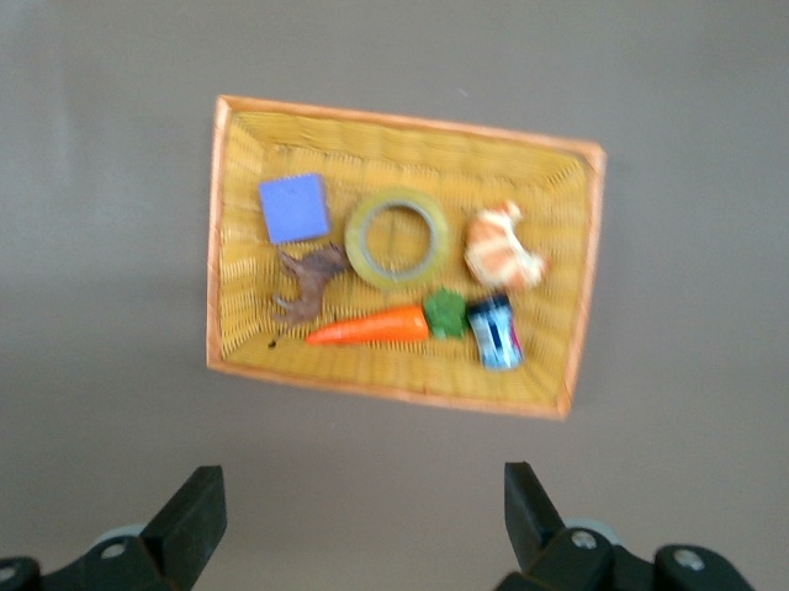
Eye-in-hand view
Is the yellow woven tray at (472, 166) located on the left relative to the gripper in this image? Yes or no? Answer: no
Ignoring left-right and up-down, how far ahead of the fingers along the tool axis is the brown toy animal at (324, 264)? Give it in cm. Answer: 37.5 cm in the pointing direction.
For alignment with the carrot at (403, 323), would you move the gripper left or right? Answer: That's right.
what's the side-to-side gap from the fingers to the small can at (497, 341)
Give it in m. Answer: Best guess: 0.122 m right.
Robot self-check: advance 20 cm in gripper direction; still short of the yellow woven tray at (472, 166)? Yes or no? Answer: yes
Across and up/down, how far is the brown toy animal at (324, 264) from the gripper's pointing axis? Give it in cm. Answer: Shift 6.6 cm left and 5.4 cm up.
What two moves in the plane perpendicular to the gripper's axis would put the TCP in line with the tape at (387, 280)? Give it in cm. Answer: Shift 0.3 cm right and 3.6 cm up.
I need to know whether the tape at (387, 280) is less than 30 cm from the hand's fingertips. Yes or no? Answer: no
